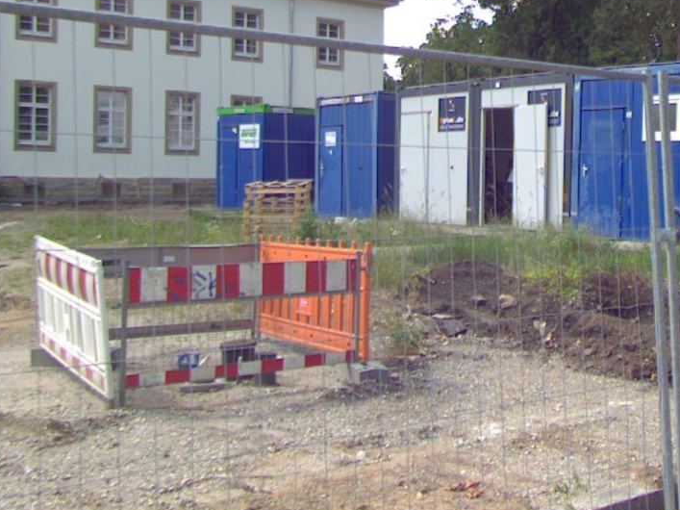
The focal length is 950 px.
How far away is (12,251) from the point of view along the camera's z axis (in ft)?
60.4

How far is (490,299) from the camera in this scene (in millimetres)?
10815

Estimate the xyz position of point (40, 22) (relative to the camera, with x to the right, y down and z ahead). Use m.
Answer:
(-11.28, -8.52, 36.68)

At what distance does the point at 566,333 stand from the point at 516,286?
6.14ft

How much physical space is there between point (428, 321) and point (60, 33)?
100 ft

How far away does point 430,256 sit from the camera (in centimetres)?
1238

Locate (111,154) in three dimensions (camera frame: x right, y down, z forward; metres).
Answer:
(-8.97, -3.87, 38.38)

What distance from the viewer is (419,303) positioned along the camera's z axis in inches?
414

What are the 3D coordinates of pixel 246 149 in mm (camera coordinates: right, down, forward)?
(-2444, -2713, 25600)

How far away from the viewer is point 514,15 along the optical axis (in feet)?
220

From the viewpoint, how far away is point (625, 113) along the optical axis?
48.4ft

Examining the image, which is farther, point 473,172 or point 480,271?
point 473,172

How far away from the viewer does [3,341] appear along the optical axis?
1073 centimetres

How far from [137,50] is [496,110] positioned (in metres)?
21.5

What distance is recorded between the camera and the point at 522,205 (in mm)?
16549

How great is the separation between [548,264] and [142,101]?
3016 cm

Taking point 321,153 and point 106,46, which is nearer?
point 321,153

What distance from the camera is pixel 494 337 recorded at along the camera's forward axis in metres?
9.42

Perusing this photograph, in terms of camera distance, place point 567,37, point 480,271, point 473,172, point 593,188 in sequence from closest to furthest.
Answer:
1. point 480,271
2. point 593,188
3. point 473,172
4. point 567,37

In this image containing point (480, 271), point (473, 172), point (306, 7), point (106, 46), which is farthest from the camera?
point (306, 7)

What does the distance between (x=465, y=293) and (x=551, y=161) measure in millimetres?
5801

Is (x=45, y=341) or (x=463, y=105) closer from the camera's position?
(x=45, y=341)

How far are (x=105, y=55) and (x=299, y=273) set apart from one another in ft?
106
